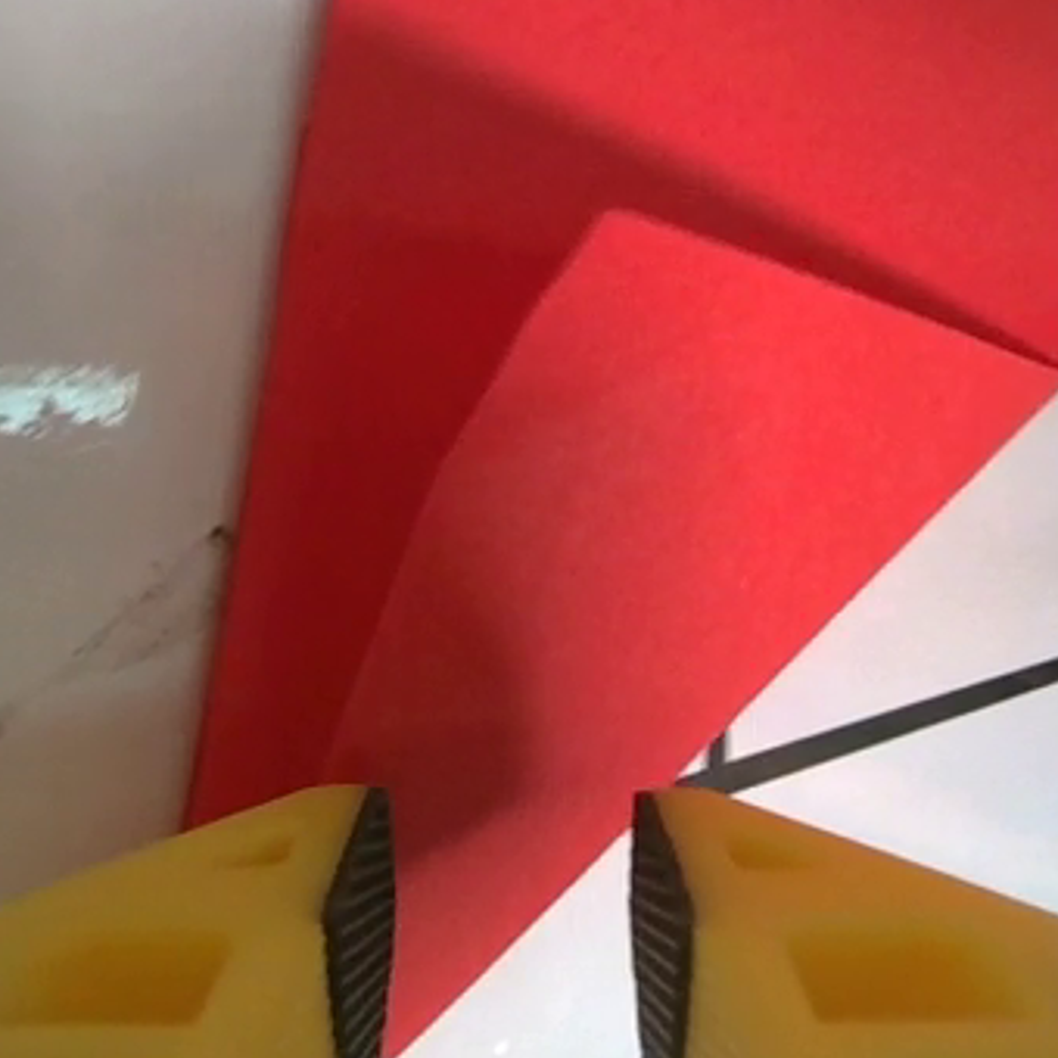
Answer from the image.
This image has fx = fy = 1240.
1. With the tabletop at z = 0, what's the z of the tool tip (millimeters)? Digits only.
22
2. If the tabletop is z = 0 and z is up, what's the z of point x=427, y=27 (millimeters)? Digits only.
0
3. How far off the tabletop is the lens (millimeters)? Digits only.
94
